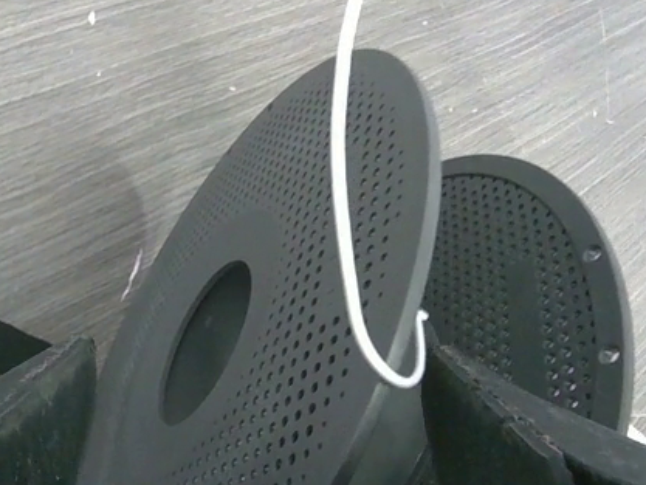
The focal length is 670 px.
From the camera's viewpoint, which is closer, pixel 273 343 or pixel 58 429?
pixel 58 429

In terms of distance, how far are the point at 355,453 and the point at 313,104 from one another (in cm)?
12.4

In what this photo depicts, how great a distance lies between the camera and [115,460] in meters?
0.206

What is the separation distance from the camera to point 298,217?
0.182 m

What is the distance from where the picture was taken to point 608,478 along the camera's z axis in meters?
0.073

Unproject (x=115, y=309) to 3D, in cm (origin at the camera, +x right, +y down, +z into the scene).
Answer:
(-9.2, 2.9, 28.9)

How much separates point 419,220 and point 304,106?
0.326 ft

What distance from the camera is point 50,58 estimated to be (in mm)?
297

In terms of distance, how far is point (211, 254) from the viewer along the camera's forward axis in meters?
0.227

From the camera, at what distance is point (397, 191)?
14.3 centimetres

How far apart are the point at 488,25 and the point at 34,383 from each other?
0.433m

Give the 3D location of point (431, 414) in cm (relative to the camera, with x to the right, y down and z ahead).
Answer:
(2.2, 3.6, 14.0)

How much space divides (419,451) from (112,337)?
0.498 ft

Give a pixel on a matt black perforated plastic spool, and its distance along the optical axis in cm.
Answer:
(278,364), 15.4 cm

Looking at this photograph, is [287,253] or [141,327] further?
[141,327]

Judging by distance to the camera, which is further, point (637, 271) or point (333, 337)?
point (637, 271)

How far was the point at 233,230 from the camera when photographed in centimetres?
22.1

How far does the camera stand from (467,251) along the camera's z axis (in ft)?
0.688
